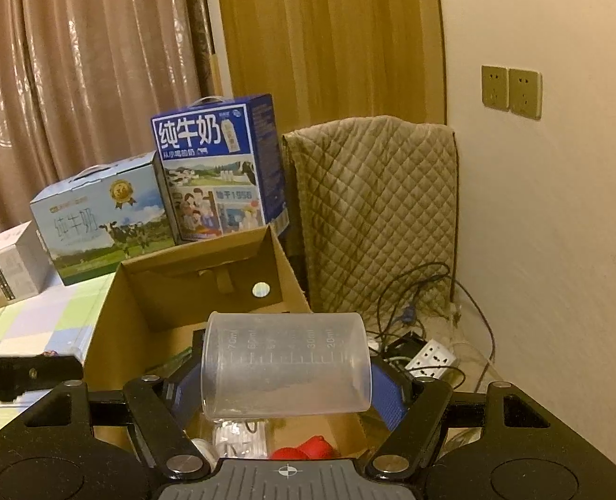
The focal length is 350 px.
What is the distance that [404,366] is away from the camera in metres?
0.714

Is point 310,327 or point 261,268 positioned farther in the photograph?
point 261,268

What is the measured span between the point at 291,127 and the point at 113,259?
45.9 cm

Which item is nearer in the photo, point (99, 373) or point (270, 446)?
point (99, 373)

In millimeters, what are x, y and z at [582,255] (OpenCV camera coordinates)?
(475, -2, 473)

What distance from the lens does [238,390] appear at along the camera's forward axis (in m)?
0.118

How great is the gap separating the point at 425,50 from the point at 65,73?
1440mm

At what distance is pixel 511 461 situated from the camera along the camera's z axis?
50mm

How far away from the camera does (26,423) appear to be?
0.053 metres

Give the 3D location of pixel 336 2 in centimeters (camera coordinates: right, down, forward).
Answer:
(6.8, -52.7, 61.2)

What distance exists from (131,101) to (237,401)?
1564 millimetres

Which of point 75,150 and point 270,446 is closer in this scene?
point 270,446

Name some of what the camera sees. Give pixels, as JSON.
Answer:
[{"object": "clear measuring cup", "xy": [286, 367]}]

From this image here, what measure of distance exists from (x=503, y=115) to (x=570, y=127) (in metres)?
0.173

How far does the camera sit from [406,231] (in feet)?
2.692

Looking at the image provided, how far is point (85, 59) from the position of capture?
113.4cm

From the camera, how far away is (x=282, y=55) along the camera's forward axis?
25.43 inches

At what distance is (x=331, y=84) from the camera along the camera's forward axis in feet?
2.288
